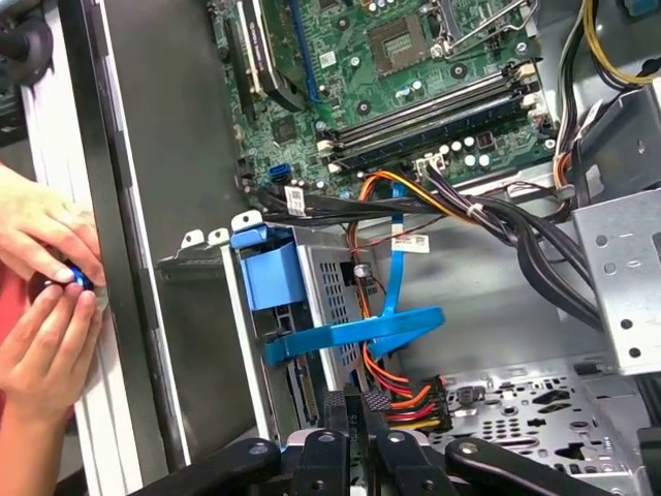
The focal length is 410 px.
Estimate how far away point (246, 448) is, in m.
0.103
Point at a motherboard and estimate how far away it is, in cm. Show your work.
Position in the image: (347, 88)
Endpoints: (229, 99), (543, 99)
Size in pixels = 543 - 229 = 314 px
Real size ≈ 26.1 cm
Distance from the camera = focal length × real size / size in pixels = 410 × 26.1 / 314 = 34.1 cm
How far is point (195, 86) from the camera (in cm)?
33.0
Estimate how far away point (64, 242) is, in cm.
42.0
